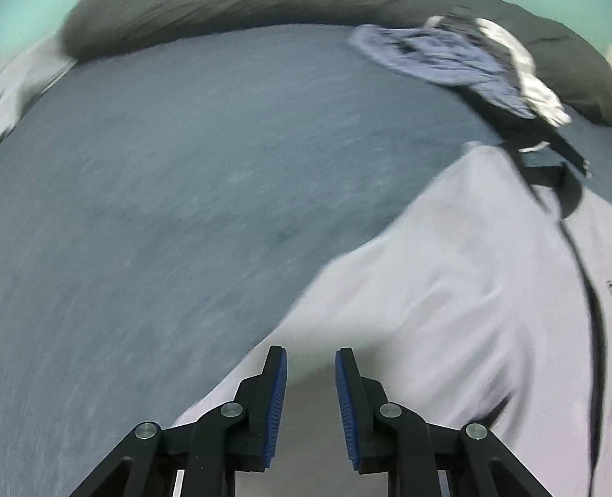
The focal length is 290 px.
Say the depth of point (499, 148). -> ~0.293 meters
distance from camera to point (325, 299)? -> ~0.184 meters
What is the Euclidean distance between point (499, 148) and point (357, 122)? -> ~0.189 meters
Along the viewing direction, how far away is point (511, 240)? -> ~0.222 meters
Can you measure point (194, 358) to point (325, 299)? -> ~0.100 meters
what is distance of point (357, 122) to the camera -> ~0.316 meters
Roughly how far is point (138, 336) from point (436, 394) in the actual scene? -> ~0.216 meters
